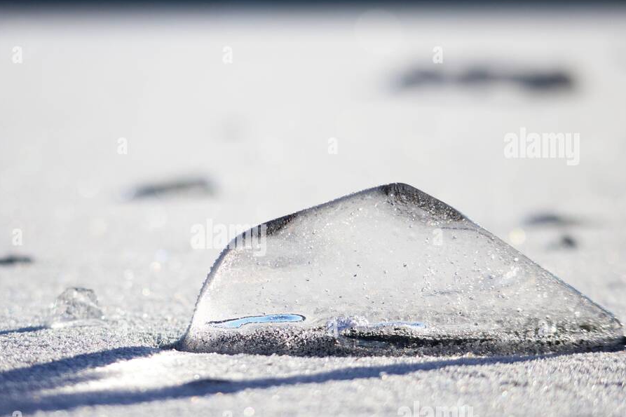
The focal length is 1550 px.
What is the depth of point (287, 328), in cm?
44.8
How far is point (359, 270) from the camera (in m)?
0.456
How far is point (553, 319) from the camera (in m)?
0.450
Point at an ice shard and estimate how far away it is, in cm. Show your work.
Location: (389, 286)
Endpoints: (207, 278), (615, 318)
Size in the image = sqrt((615 - 207)**2 + (318 - 278)**2) = 410 px
True size ~ 12.0 cm
Distance from the camera = focal length * true size / size in the image = 1550 * 12.0 / 410 = 45.4 cm
